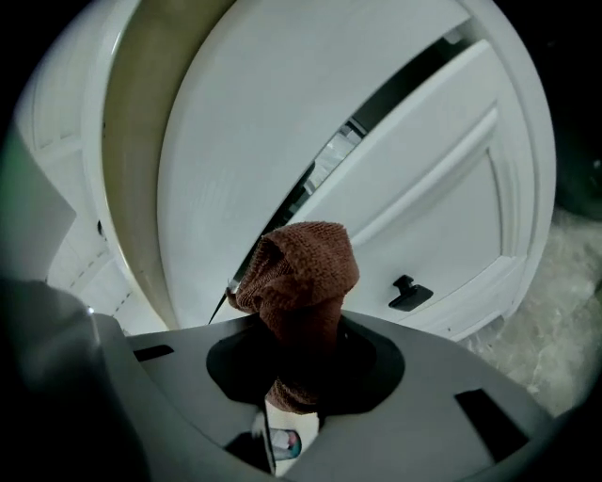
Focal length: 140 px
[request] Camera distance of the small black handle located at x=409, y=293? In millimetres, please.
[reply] 93 mm
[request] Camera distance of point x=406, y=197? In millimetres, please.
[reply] 62 mm
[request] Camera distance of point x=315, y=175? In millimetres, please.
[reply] 64 mm
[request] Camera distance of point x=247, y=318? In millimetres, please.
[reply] 76 mm
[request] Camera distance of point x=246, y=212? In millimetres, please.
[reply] 74 mm
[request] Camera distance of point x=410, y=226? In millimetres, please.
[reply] 71 mm
